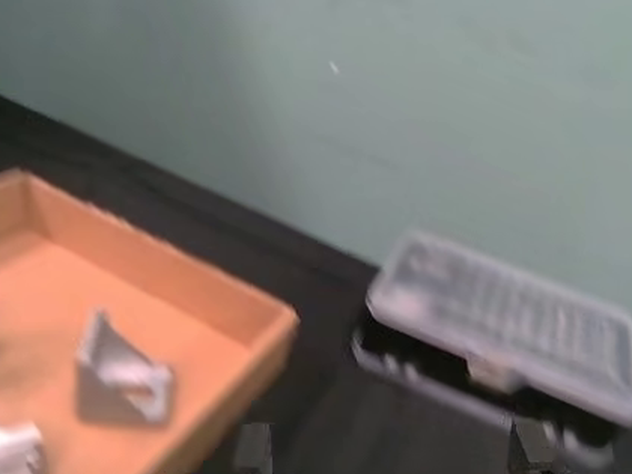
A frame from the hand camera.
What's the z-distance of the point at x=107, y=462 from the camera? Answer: 267 mm.
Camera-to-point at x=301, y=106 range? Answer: The camera is 714 mm from the point at x=301, y=106.
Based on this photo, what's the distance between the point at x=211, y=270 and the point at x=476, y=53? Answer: Estimated: 397 mm.
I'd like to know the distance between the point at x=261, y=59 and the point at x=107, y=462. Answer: Somewhere around 545 mm.
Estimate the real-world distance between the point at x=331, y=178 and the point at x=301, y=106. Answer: Best guess: 95 mm.
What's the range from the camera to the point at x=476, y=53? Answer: I'd estimate 594 mm.
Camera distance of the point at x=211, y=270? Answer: I'd say 337 mm.
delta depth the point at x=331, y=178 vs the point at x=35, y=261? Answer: Close to 372 mm.
